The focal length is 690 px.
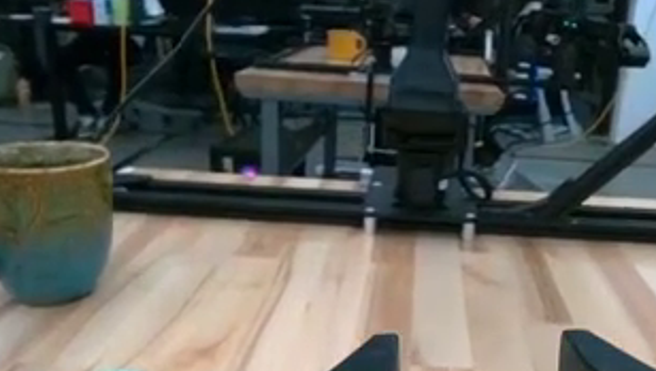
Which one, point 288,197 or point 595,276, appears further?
point 288,197

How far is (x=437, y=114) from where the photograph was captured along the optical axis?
0.71m

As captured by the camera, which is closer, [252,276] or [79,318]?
[79,318]

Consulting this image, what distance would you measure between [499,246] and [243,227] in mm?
276

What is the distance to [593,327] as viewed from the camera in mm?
534

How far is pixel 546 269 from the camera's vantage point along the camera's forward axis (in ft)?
2.15

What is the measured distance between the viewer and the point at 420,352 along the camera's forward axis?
49.2 centimetres

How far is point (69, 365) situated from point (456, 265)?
353 mm

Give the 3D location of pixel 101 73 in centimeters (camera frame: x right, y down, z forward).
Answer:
(-120.3, -59.3, 398.9)

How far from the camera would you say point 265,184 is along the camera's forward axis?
2.847 feet

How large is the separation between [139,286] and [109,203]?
2.95 inches

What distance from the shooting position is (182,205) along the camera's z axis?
2.639 feet

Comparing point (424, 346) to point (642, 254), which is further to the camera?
point (642, 254)

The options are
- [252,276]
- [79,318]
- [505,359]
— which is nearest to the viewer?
[505,359]

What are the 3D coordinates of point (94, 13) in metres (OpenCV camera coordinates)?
(-1.192, -0.882, 3.874)

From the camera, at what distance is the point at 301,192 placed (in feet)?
2.67

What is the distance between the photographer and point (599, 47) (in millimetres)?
1970

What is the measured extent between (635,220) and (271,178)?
447mm

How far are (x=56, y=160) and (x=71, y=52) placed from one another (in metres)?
3.62

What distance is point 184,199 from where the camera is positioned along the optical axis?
2.651ft

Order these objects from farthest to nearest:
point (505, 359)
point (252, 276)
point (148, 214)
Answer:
point (148, 214) > point (252, 276) > point (505, 359)

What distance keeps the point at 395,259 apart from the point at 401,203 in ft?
0.34

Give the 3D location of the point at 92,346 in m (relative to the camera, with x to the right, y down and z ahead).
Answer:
(-0.161, 0.113, 0.498)
